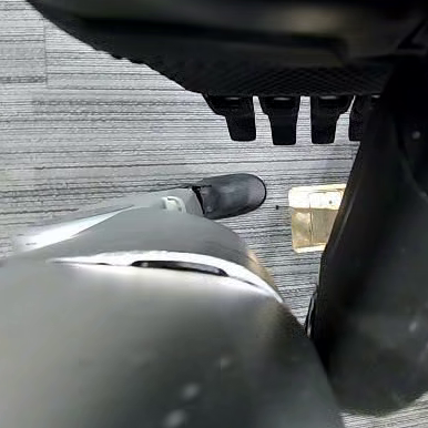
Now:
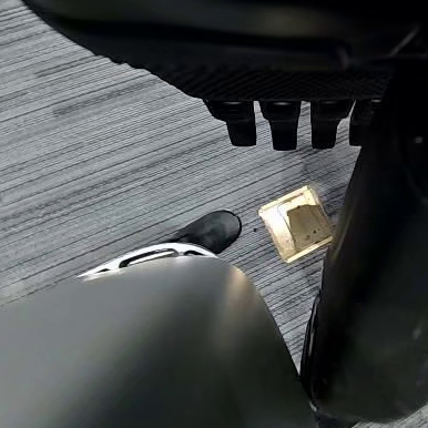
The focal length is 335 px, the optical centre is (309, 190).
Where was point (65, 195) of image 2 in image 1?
[109, 101]
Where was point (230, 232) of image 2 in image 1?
[252, 199]
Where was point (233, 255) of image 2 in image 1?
[246, 224]
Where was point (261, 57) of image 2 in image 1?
on the gripper
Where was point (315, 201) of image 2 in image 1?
hidden
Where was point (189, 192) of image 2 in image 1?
[228, 144]
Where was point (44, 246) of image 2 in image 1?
[71, 143]
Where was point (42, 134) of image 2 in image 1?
hidden
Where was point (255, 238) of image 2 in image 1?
[274, 216]
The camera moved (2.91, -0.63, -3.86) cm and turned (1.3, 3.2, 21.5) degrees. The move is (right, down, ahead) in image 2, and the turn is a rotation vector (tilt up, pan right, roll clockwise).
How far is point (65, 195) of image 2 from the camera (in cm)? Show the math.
In image 1: (109, 101)
Lens distortion: small
Corrected for the turn = (109, 101) rotated by (-1.3, -3.2, -21.5) degrees = (66, 191)
Parallax in y = 191 - 195 = -4 px, too small to triangulate
Depth by eye: about 53.7 cm
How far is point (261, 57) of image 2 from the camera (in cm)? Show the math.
In image 1: it moves with the camera, so can't triangulate
Depth by eye: about 5.7 cm
